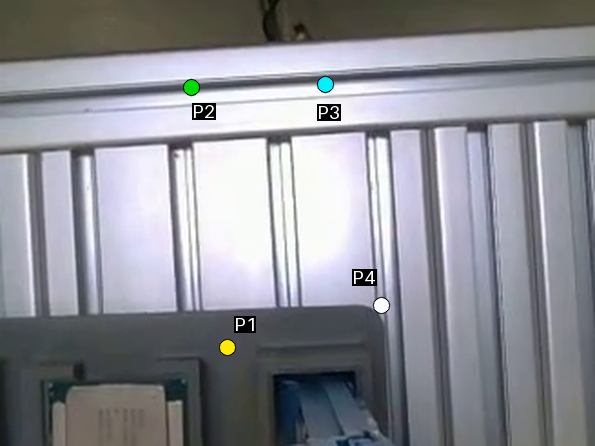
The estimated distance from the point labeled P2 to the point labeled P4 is 12 cm.
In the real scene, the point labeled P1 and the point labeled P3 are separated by 11 cm, point to point.
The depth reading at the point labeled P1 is 27 cm.
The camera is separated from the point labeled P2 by 29 cm.
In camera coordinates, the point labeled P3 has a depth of 29 cm.
